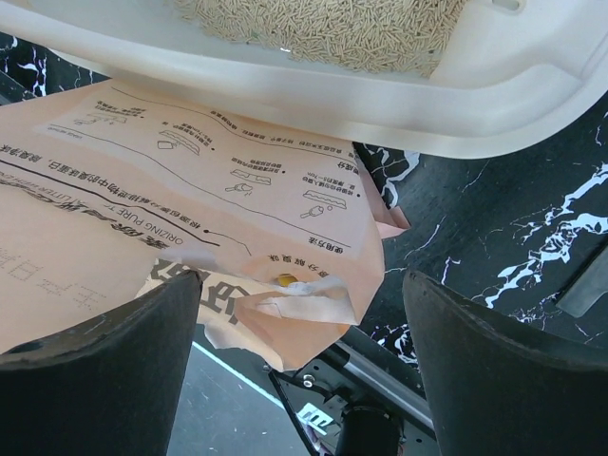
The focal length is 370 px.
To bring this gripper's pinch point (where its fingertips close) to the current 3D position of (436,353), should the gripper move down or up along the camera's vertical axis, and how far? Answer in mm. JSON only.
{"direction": "down", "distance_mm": 17}

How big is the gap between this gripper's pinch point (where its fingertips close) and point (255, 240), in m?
0.040

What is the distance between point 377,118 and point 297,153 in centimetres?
6.0

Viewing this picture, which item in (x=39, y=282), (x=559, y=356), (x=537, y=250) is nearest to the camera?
(x=559, y=356)

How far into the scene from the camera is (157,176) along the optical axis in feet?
0.614

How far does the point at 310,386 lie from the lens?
1.376ft

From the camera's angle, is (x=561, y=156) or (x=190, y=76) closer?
(x=190, y=76)

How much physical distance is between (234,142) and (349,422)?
327 mm

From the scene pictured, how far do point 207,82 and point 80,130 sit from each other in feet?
0.283

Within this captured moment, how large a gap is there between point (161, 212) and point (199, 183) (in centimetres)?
2.8

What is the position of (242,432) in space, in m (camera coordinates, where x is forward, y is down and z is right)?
(0.514, 0.279, -0.091)

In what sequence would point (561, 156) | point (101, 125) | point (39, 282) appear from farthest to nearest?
point (561, 156) → point (101, 125) → point (39, 282)

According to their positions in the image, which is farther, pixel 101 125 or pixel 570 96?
pixel 101 125

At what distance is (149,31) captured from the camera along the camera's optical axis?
0.293 metres

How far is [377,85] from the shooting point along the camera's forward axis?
0.552 ft

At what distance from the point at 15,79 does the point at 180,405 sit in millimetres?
447

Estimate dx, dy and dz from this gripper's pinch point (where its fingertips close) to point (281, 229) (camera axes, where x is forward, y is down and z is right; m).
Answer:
(0.039, -0.021, -0.011)

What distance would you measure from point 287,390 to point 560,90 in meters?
0.397

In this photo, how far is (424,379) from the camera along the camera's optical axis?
0.124 m

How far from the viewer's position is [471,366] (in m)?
0.089

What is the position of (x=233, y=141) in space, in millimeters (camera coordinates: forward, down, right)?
(220, -54, -44)

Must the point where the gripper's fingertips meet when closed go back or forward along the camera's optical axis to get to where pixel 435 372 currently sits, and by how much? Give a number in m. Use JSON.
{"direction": "back", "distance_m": 0.036}

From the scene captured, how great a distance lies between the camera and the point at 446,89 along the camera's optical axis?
167mm

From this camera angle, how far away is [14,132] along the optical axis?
190mm

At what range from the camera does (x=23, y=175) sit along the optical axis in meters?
0.170

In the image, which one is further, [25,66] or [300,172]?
[25,66]

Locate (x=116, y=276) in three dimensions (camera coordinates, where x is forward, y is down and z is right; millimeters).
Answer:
(145, 18, -75)
